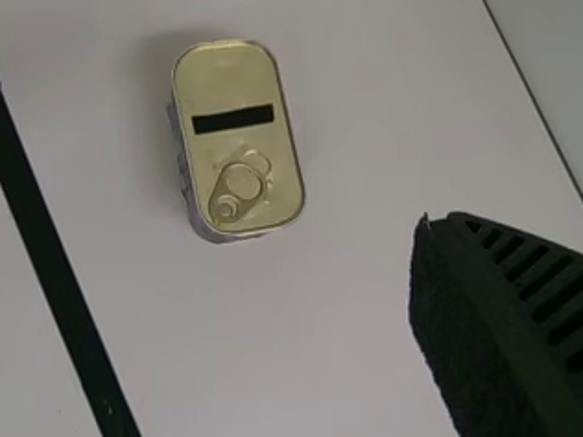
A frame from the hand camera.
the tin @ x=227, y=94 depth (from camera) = 37.3 centimeters
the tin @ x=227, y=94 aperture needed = 5.9 centimeters
